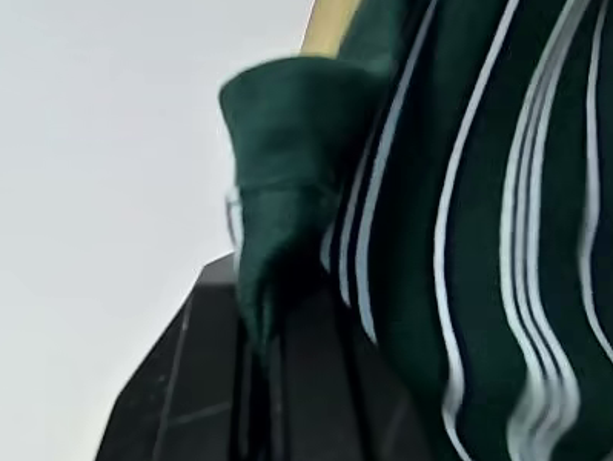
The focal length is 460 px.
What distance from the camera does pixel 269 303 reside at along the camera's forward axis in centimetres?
6.7

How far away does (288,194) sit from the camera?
67 mm

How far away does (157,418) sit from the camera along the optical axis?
0.056 meters

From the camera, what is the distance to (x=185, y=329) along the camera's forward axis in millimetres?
64

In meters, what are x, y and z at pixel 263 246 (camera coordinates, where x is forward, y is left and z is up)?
(0.066, 0.006, -0.002)

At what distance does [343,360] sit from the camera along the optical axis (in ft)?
0.204

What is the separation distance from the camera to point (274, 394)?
0.195 ft

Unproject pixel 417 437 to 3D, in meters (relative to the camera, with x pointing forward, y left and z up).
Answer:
(0.058, -0.013, -0.024)

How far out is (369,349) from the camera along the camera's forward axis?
0.064 metres

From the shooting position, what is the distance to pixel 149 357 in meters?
0.061

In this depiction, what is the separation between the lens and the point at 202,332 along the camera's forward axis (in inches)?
2.50
